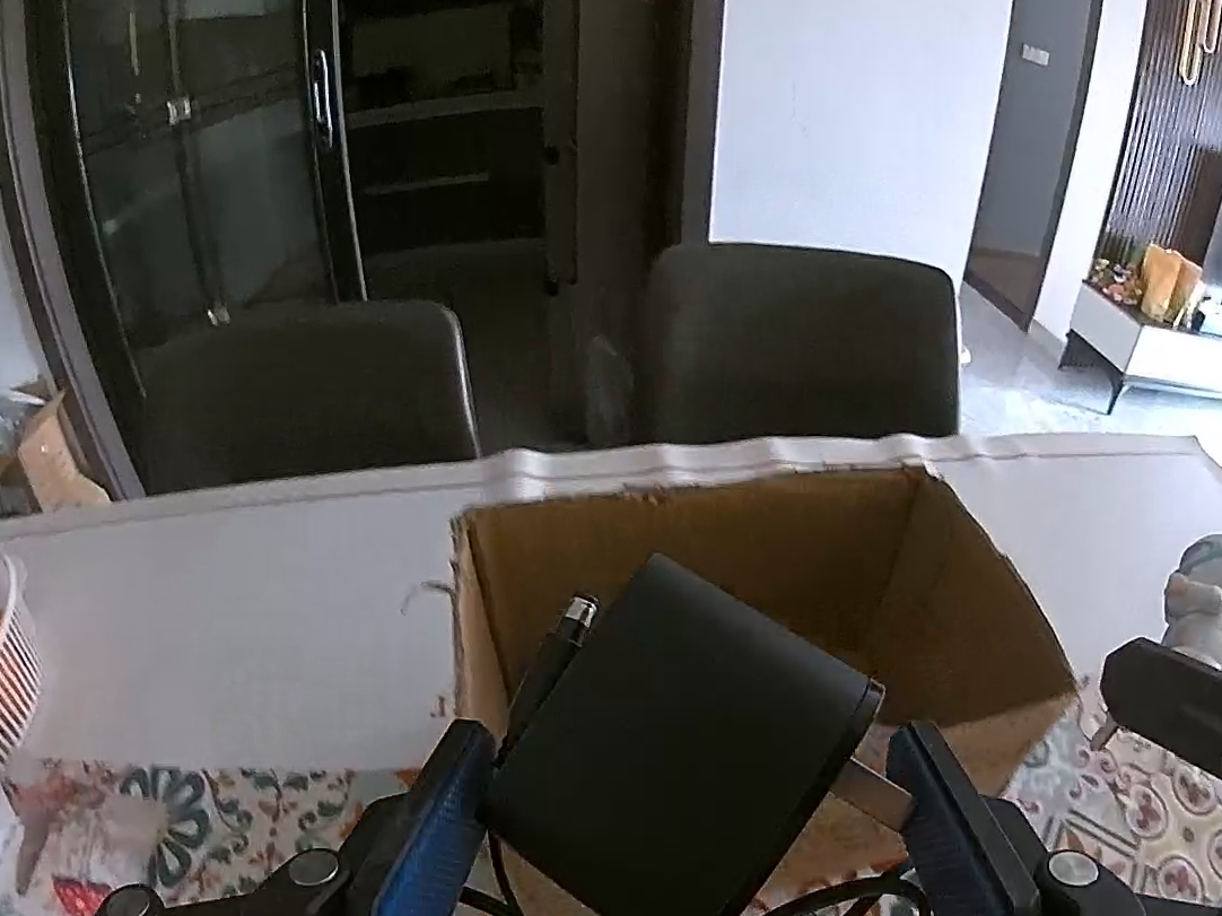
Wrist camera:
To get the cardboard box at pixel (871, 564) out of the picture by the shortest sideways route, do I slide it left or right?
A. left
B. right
B
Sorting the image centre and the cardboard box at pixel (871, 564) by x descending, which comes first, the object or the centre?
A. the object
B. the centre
A
